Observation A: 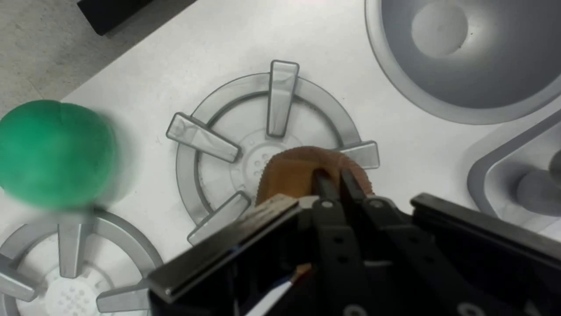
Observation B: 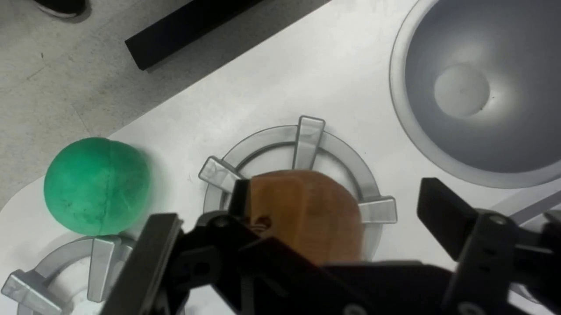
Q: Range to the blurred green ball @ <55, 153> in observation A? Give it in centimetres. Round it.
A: The depth of the blurred green ball @ <55, 153> in observation A is 18 centimetres.
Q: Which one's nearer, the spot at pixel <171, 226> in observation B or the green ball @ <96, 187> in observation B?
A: Out of the spot at pixel <171, 226> in observation B and the green ball @ <96, 187> in observation B, closest to the camera is the spot at pixel <171, 226> in observation B.
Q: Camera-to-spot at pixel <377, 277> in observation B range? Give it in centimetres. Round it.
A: The scene depth at the spot at pixel <377, 277> in observation B is 9 centimetres.
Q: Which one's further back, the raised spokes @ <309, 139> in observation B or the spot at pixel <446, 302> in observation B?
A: Between the spot at pixel <446, 302> in observation B and the raised spokes @ <309, 139> in observation B, the one that lies farther from the camera is the raised spokes @ <309, 139> in observation B.
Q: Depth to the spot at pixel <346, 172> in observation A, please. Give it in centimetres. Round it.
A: The distance between the lens and the spot at pixel <346, 172> in observation A is 16 centimetres.
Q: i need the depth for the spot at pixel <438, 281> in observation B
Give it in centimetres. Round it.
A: Looking through the camera, the spot at pixel <438, 281> in observation B is about 9 centimetres away.
